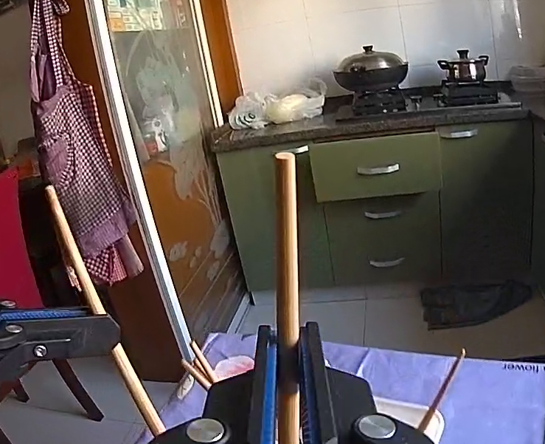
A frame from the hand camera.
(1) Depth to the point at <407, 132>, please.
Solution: about 5.2 ft
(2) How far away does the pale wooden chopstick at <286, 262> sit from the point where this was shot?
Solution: about 0.5 ft
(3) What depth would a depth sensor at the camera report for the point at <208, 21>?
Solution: about 6.3 ft
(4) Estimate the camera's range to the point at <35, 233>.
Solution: about 7.3 ft
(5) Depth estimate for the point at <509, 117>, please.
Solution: about 5.0 ft
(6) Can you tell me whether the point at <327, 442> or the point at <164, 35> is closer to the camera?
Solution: the point at <327, 442>
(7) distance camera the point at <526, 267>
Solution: about 5.8 ft
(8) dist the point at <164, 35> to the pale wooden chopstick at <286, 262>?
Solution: about 5.4 ft
